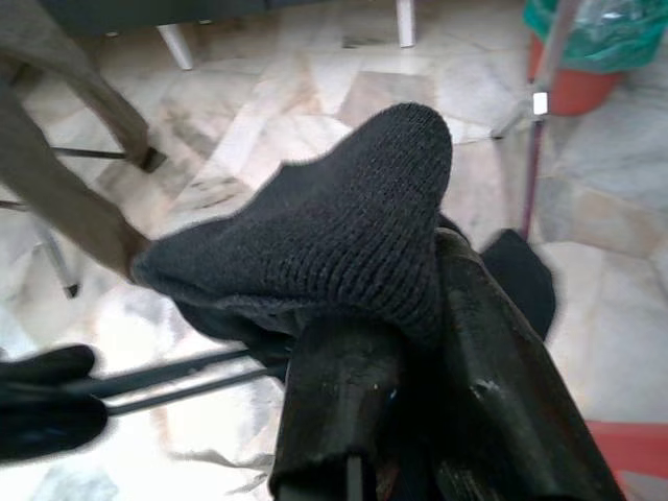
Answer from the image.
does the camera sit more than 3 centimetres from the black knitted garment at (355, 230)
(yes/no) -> yes
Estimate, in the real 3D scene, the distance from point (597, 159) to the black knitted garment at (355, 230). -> The straight-line distance between point (597, 159) and the black knitted garment at (355, 230) is 105.2 centimetres.
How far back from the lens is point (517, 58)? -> From the viewpoint of this photo, point (517, 58) is 105.6 centimetres away.
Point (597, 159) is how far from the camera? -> The range from the camera to point (597, 159) is 92.3 centimetres.
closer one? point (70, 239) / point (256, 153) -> Point (70, 239) and point (256, 153) differ in depth, and the closer of them is point (70, 239).
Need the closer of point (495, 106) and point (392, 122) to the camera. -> Point (495, 106) and point (392, 122) differ in depth, and the closer of them is point (392, 122).
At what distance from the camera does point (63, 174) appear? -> Measured from the camera, point (63, 174) is 82.6 centimetres away.
